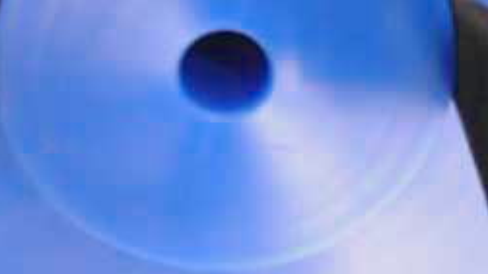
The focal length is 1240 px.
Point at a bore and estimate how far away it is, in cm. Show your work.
Location: (228, 68)
Edges: (179, 71), (271, 71)
Span in the image = 271 − 179 = 92 px
Real span ≈ 1.3 cm
Depth = focal length × real span / span in the image = 1240 × 1.3 / 92 = 17.5 cm
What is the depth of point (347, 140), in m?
0.170
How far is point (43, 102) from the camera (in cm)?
16.4
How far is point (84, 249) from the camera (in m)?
0.186
